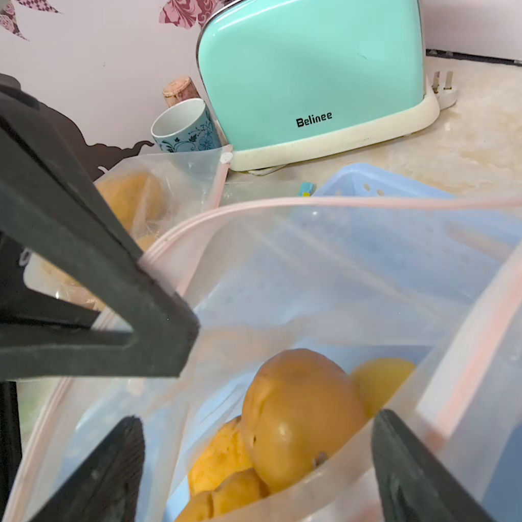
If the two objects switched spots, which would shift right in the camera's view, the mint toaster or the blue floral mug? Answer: The blue floral mug.
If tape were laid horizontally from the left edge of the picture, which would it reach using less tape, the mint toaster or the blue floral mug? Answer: The blue floral mug.
